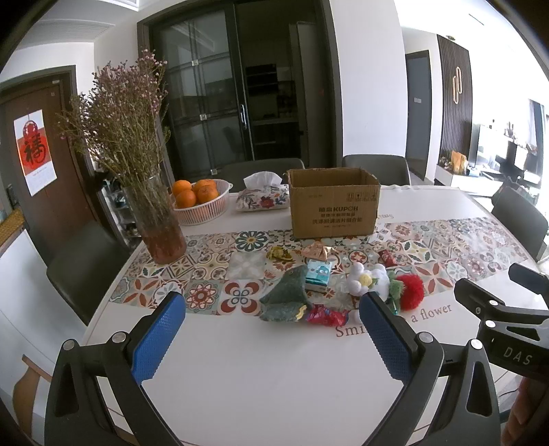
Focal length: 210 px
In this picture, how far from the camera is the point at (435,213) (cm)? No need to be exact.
Depth: 61 cm.
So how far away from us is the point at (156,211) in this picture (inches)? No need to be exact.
Around 19 in.
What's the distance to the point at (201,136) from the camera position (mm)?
Estimated at 1615 mm.
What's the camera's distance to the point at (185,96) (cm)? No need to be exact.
I'd say 140 cm.
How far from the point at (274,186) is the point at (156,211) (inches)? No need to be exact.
The distance is about 16 in.
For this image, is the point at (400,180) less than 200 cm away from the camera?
Yes.
